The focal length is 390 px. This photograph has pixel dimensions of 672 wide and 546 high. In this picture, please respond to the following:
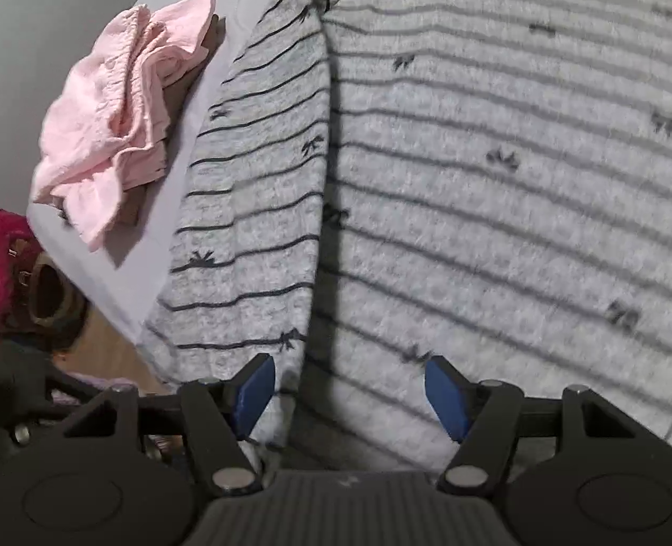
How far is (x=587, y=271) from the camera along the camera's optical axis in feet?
0.534

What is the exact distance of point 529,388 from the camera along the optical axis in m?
0.166

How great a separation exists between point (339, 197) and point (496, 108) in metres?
0.106

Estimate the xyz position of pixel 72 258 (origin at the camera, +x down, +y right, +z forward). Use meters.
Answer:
(-0.016, -0.315, 0.396)

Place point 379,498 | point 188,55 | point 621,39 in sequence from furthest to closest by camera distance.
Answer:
point 188,55 → point 621,39 → point 379,498

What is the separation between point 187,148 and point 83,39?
133.5cm

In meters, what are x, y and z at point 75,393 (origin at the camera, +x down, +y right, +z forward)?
(0.053, -0.116, 0.142)

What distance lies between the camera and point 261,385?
4.34 inches

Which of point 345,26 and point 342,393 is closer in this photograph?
point 342,393

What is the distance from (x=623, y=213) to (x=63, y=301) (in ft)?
4.525

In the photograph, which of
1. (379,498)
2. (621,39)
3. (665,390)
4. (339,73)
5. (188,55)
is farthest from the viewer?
(188,55)

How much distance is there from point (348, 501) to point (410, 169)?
19.2 cm

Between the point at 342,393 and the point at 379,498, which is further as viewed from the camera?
the point at 342,393

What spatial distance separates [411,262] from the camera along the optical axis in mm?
204

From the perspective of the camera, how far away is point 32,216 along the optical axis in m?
0.514

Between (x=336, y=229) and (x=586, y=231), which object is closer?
(x=586, y=231)

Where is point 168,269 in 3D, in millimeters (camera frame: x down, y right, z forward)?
(-3, -135, 298)

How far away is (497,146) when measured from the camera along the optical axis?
195 millimetres

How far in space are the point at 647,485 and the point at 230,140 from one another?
31.0cm

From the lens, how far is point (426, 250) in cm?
20.2

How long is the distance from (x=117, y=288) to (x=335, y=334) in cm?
23.8

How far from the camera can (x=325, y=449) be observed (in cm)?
19.6

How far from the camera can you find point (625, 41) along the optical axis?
0.168 m
